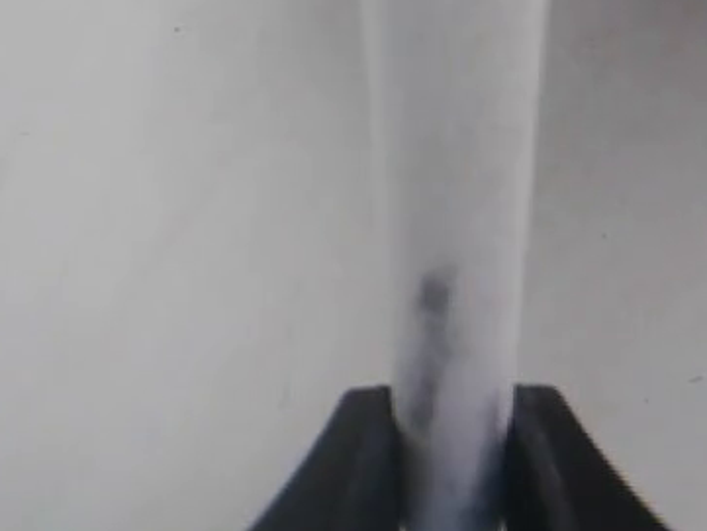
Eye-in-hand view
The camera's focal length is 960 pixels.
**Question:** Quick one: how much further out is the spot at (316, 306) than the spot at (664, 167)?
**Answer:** 3.0 in

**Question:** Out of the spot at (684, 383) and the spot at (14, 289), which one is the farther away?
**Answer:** the spot at (14, 289)

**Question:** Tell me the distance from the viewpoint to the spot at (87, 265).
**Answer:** 15.4 in

